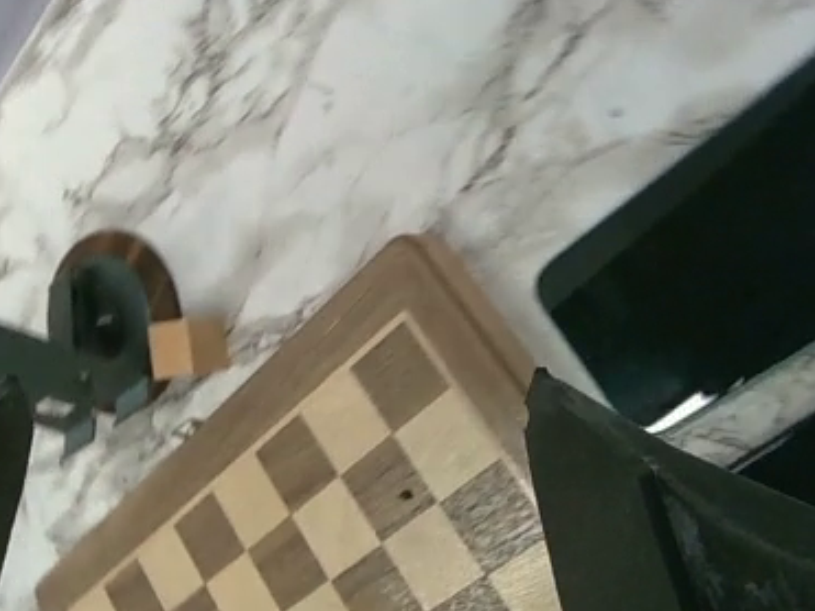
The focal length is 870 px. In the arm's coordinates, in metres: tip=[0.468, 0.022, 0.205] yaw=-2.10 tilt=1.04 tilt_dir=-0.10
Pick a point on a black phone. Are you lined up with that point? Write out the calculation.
Black phone: at (811, 209)
Spot straight below the gripper: (599, 355)
Offset right in the image ≈ 0.065 m
Offset up in the image ≈ 0.045 m
Image right, in the arm's axes = (cos(yaw), sin(yaw)) = (cos(-2.10), sin(-2.10)) = (-0.505, -0.863)
Image up, in the arm's axes = (-sin(yaw), cos(yaw)) = (0.863, -0.505)
Move = offset right × image right + offset up × image up = 0.065 × (-0.505, -0.863) + 0.045 × (0.863, -0.505) = (0.006, -0.079) m
New position = tip + move = (0.468, 0.022) + (0.006, -0.079) = (0.474, -0.057) m
Length of the move = √(0.006² + (-0.079)²) = 0.079 m
Lined up (within 0.02 m)? 0.079 ≥ 0.02, so no
